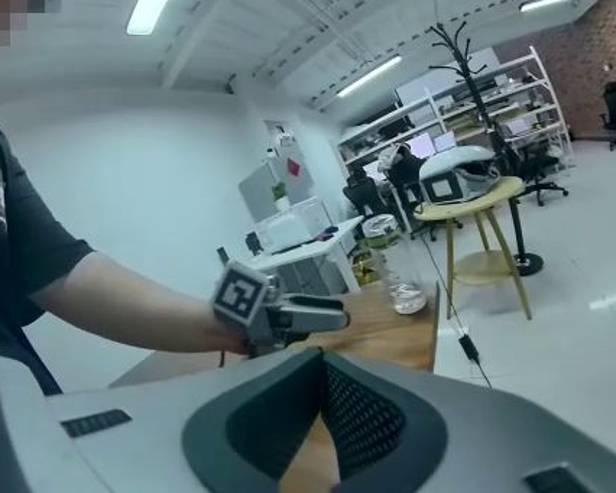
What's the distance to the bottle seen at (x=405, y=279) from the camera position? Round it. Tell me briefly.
Roughly 0.3 m.

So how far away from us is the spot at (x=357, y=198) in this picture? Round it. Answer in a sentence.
It's roughly 3.0 m from the lens.

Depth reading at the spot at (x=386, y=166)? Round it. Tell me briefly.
Looks like 2.2 m.

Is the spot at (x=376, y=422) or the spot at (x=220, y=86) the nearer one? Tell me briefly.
Closer: the spot at (x=376, y=422)

